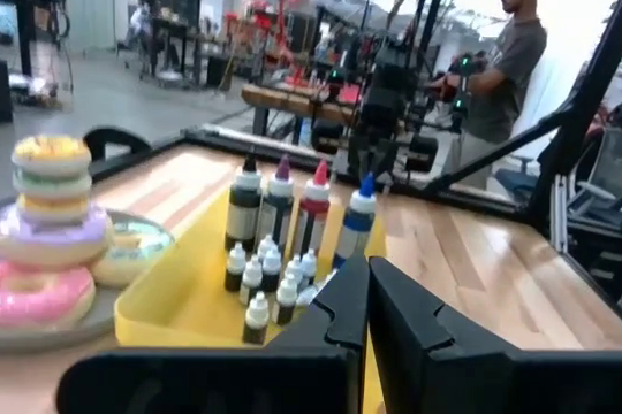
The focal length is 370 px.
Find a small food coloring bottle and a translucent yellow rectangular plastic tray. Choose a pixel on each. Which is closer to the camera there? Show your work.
Small food coloring bottle: pixel (245, 193), depth: about 39.8 cm
Translucent yellow rectangular plastic tray: pixel (179, 311), depth: about 30.3 cm
Compare the depths: 30.3 < 39.8
Closer: translucent yellow rectangular plastic tray
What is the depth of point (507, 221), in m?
0.668
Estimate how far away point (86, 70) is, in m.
4.331
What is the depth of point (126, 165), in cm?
55.4
